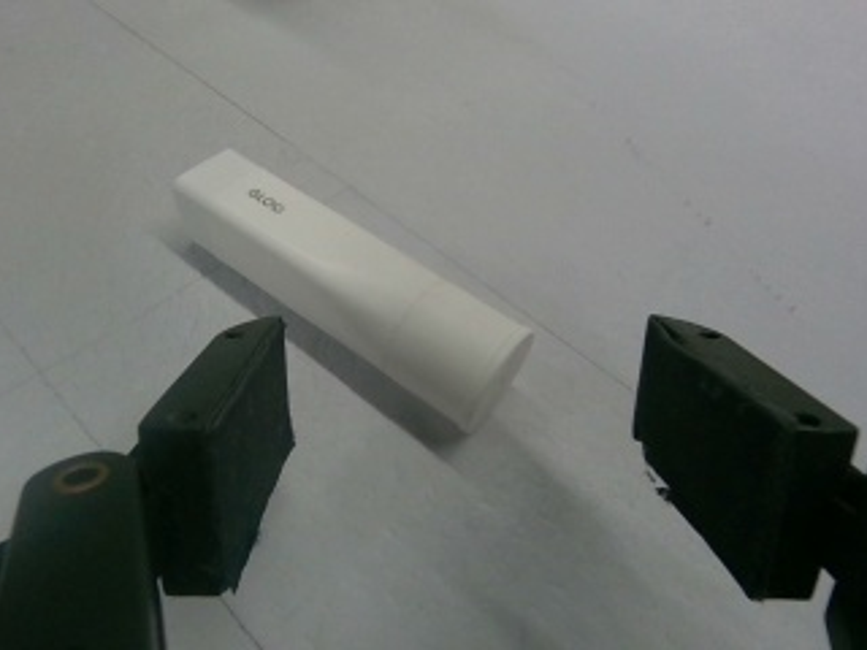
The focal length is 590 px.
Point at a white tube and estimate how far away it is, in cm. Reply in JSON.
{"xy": [405, 318], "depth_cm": 11.9}
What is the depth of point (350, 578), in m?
0.109
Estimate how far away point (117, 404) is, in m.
0.125
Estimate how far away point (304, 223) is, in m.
0.132
